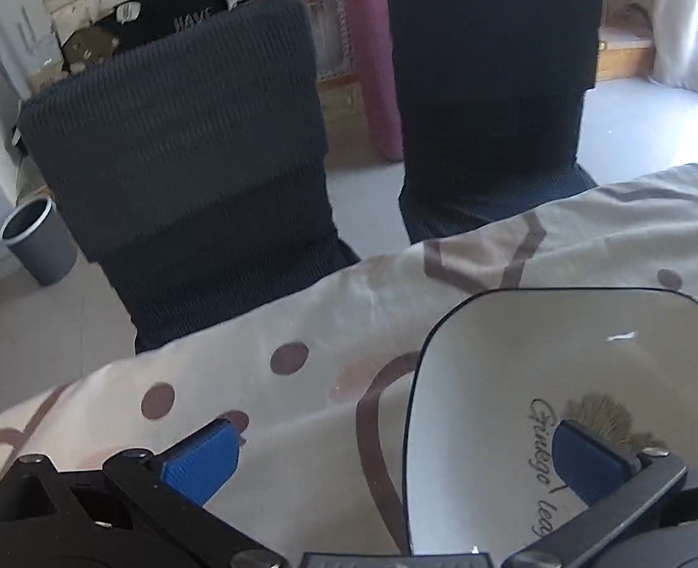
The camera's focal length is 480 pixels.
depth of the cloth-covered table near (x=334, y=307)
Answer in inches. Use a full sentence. In camera coordinates, the cloth-covered table near (x=334, y=307) has a depth of 11.9 in.
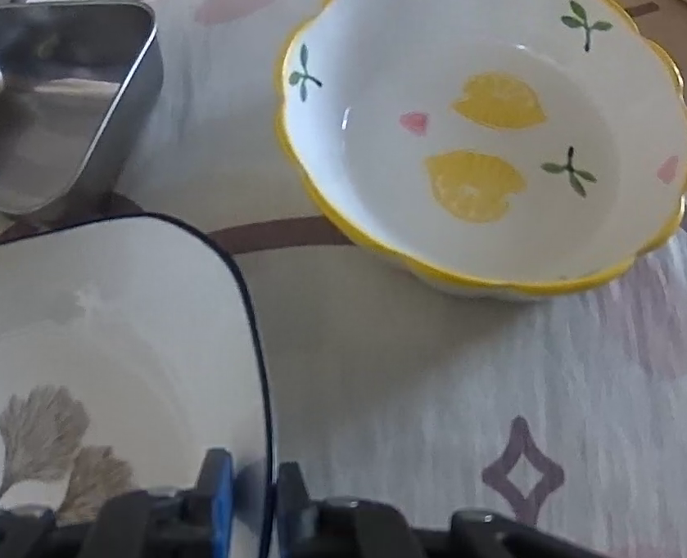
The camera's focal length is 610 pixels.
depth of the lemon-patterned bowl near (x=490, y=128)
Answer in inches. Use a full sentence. In camera coordinates, the lemon-patterned bowl near (x=490, y=128) has a depth of 9.2 in.
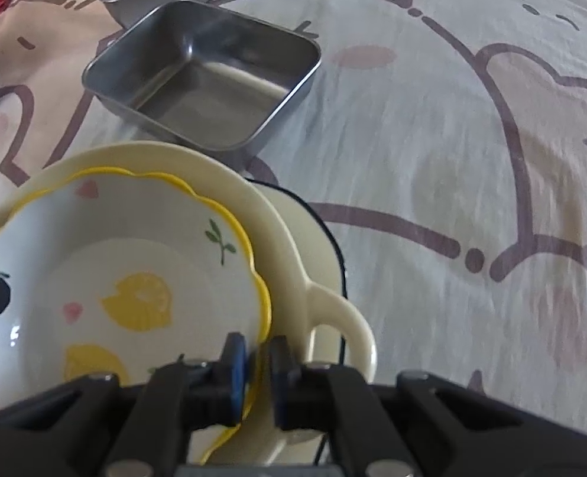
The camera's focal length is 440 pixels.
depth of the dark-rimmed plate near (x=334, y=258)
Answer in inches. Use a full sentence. In camera coordinates, the dark-rimmed plate near (x=334, y=258) has a depth of 7.7 in.
